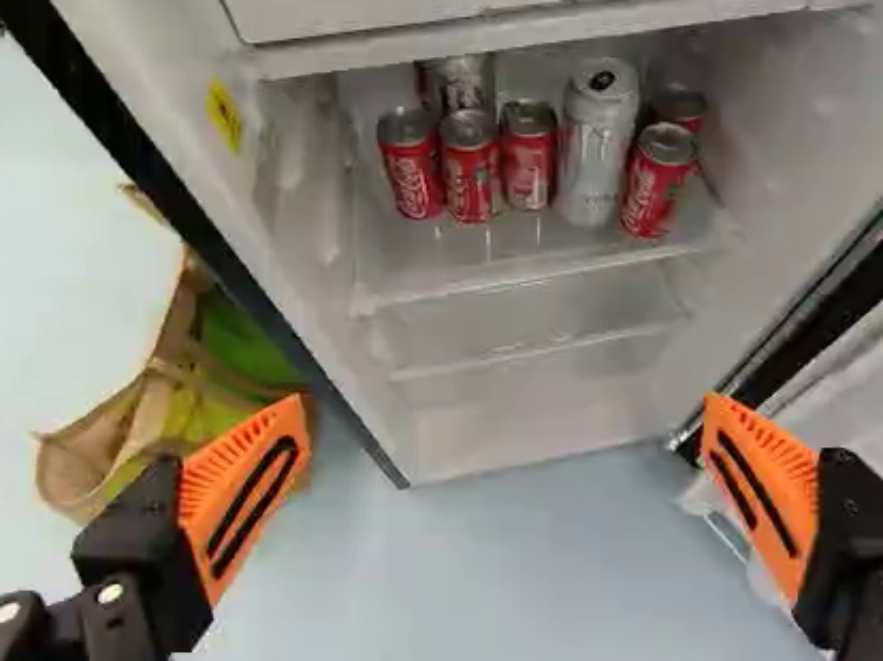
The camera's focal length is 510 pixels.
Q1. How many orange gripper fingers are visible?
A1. There are two orange gripper fingers visible.

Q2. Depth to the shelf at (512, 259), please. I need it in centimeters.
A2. 49.2 cm

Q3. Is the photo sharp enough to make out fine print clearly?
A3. No, the image is somewhat soft and blurry, so fine print can't be read clearly.

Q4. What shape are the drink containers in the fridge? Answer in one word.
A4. Cylindrical

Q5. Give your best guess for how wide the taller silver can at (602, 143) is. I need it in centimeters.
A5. 6.2 cm

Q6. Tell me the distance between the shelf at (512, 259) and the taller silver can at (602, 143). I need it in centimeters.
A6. 13.3 cm

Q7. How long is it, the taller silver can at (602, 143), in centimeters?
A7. 15.8 cm

